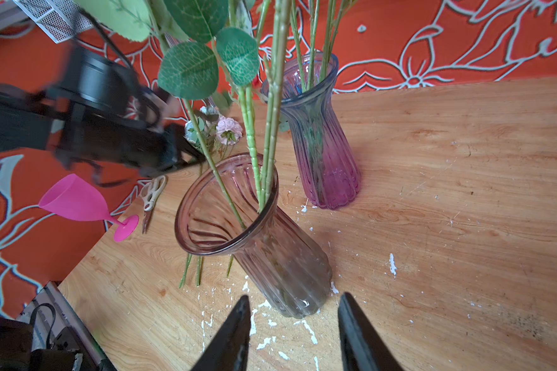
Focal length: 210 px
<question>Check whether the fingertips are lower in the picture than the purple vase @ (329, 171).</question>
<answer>yes</answer>
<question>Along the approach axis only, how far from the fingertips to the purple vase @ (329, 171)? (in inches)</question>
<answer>9.8</answer>
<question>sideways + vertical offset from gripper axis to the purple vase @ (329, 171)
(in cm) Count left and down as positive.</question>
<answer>-4.9, 4.5</answer>
